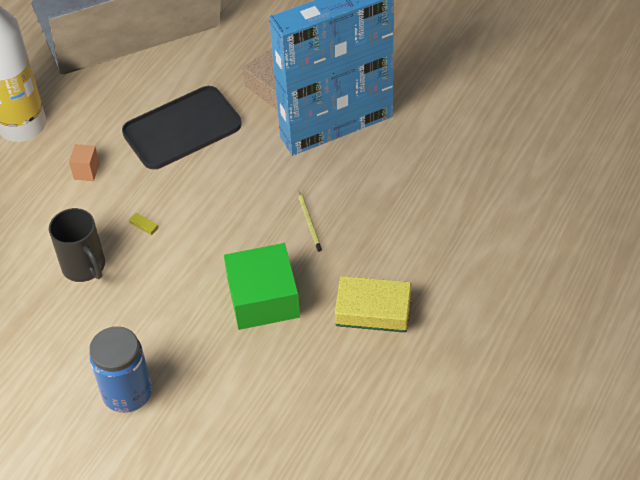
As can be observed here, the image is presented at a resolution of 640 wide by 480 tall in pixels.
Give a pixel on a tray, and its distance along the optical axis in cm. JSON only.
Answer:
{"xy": [181, 127], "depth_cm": 236.6}

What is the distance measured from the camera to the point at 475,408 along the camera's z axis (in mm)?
1995

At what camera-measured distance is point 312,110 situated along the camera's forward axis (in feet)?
7.39

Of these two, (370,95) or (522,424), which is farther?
(370,95)

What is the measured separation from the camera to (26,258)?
7.222ft

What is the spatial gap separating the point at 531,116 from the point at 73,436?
3.210ft

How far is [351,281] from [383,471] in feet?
1.06

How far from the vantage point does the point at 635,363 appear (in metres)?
2.03

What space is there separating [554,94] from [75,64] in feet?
2.88

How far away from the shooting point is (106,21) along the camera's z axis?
7.715 feet

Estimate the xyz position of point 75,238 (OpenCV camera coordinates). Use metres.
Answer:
(-0.404, -0.002, 2.187)

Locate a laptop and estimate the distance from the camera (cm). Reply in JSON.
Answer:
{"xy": [117, 27], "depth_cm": 238.5}

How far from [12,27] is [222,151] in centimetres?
41.5

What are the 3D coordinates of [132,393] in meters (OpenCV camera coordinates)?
(-0.279, 0.229, 1.971)

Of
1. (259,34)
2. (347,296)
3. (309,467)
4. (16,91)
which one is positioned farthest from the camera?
(259,34)

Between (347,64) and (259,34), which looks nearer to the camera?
(347,64)

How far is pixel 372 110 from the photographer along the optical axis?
7.633ft

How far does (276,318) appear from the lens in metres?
2.09

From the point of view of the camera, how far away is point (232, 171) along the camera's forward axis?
230.2 cm
